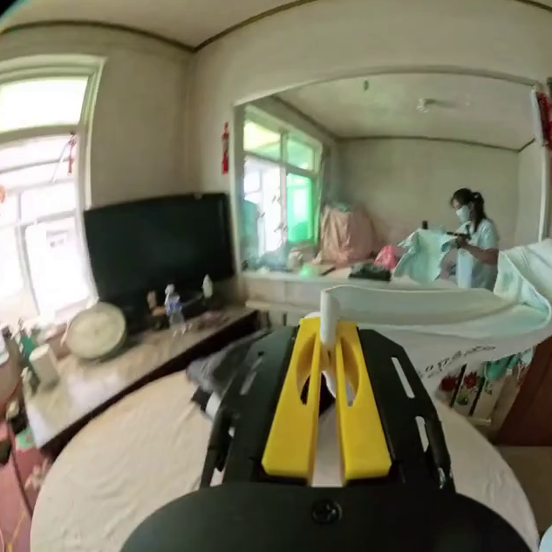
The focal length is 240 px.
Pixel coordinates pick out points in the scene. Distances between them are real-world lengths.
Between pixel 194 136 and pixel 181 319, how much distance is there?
132.0 centimetres

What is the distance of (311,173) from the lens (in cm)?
318.7

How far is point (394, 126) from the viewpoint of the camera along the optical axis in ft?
8.627

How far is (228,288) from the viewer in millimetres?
1677

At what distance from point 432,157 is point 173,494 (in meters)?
3.890

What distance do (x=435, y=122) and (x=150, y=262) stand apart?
3153 mm

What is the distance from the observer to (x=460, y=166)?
248.7 centimetres

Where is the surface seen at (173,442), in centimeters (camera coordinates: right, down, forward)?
(-33.7, 47.0, 59.9)

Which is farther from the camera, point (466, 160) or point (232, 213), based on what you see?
point (466, 160)

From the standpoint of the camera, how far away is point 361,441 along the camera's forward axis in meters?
0.057

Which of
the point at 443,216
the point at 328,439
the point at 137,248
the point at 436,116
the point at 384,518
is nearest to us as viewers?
the point at 384,518

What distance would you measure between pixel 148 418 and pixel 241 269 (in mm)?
1105

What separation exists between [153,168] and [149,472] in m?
1.715

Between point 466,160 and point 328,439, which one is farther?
point 466,160

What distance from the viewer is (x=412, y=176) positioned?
2.901 m

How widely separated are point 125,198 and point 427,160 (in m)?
3.383

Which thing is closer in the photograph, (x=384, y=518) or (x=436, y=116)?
(x=384, y=518)

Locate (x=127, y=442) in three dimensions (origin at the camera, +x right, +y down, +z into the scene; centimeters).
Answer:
(-50.5, 48.3, 59.3)

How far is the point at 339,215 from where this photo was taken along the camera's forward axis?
3.040 m

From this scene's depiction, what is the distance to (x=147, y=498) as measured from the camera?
0.409m

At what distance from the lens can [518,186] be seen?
2.028 metres

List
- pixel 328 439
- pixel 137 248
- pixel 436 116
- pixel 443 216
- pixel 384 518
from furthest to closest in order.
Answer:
1. pixel 443 216
2. pixel 436 116
3. pixel 137 248
4. pixel 328 439
5. pixel 384 518

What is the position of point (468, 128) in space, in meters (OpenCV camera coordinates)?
(2.068, -1.872, 2.023)
